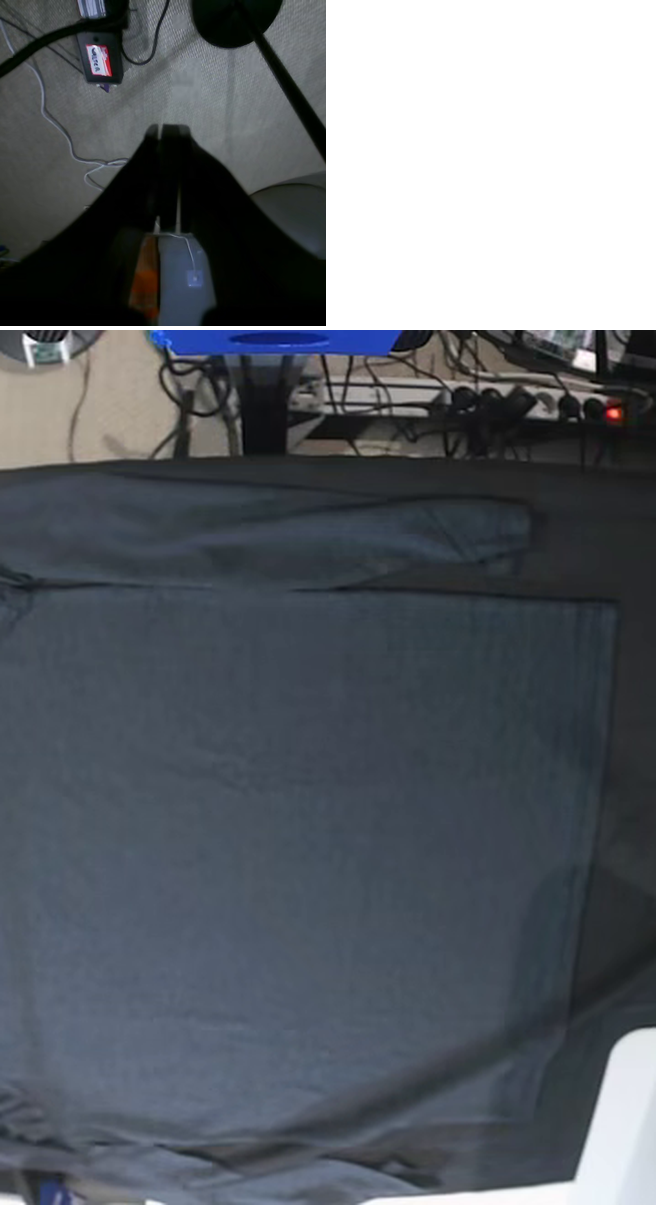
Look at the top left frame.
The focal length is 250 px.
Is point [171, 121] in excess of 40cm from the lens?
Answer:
yes
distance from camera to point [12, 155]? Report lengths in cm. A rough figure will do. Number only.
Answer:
102
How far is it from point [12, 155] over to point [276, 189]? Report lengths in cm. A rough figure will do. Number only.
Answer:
115
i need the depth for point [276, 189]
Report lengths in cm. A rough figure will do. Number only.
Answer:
115
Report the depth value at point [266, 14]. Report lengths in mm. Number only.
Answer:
572
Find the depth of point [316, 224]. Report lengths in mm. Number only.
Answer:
1014
